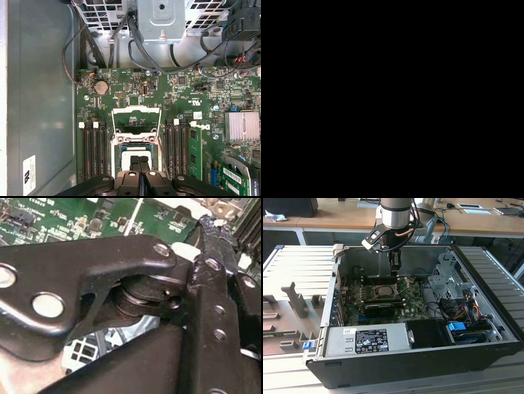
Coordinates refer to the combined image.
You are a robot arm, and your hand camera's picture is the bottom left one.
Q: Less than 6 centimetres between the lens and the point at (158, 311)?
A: No.
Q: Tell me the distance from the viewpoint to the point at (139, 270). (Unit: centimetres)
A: 10.1 centimetres.
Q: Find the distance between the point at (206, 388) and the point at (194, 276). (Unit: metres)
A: 0.052 metres.
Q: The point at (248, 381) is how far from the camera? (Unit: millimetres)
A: 80 millimetres.
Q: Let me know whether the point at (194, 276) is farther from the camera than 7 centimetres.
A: Yes.
